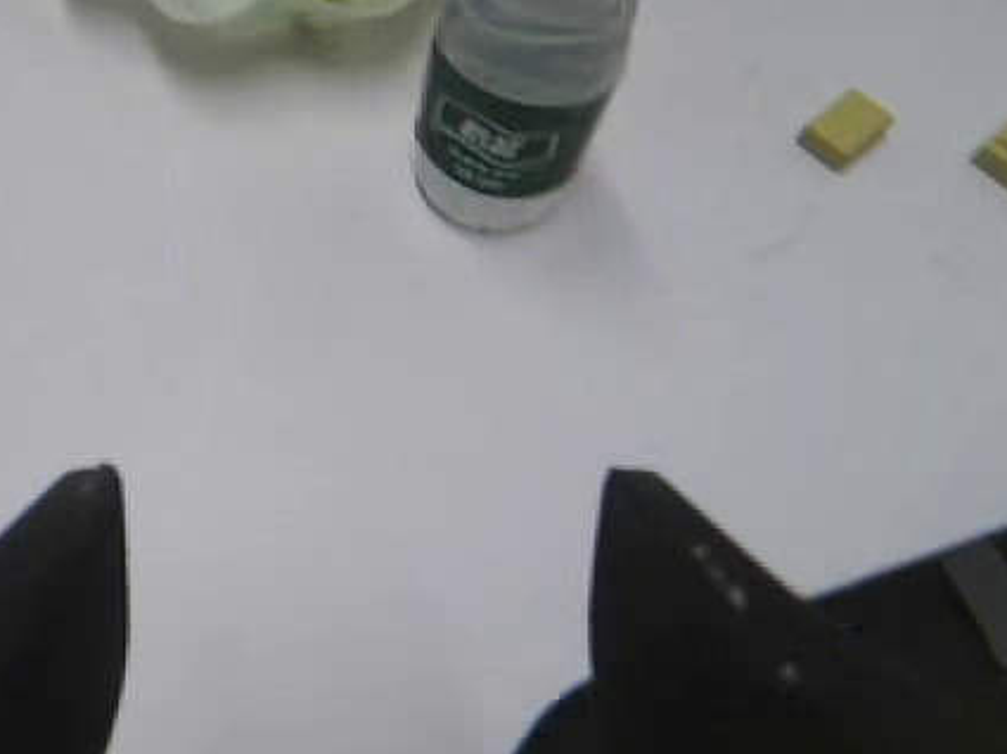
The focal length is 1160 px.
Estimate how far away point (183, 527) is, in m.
0.37
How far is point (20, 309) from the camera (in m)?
0.41
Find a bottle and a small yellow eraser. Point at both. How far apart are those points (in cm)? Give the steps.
Bottle: at (534, 22), depth ≈ 35.0 cm
Small yellow eraser: at (856, 122), depth ≈ 46.6 cm
Gap across the image ≈ 14.9 cm
Depth gap = 46.6 − 35.0 = 11.6 cm
Total distance = √(gap across the image² + depth gap²) = √(14.9² + 11.6²) = 18.9 cm
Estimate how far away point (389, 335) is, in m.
0.41
